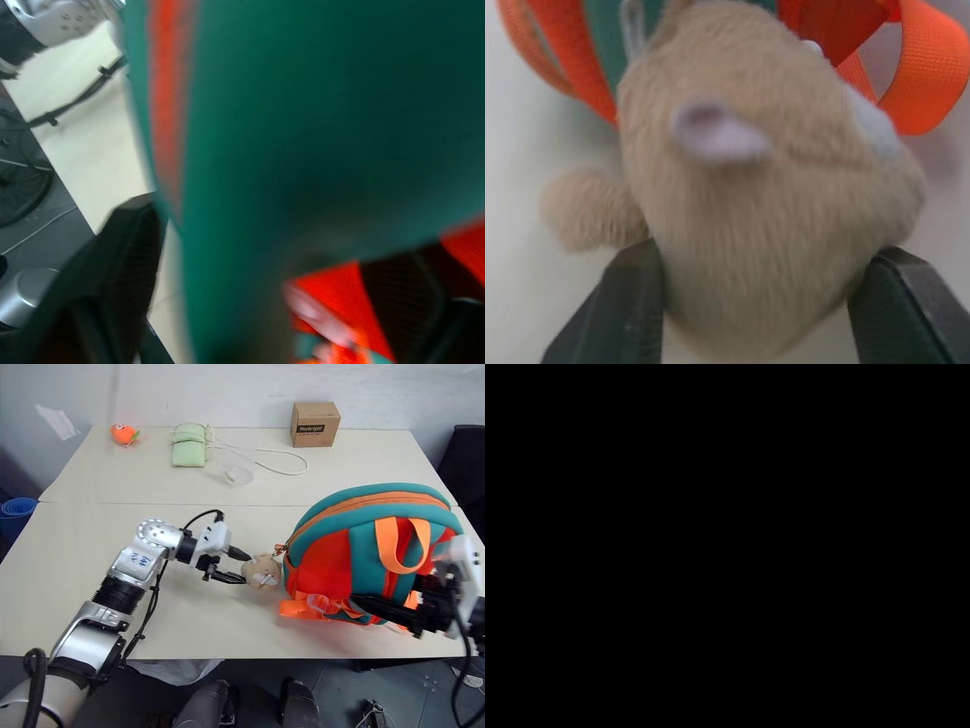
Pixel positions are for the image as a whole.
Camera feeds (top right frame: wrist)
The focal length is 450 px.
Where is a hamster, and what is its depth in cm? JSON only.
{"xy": [759, 183], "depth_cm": 7.7}
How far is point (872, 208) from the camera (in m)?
0.08
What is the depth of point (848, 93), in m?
0.08
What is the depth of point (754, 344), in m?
0.09
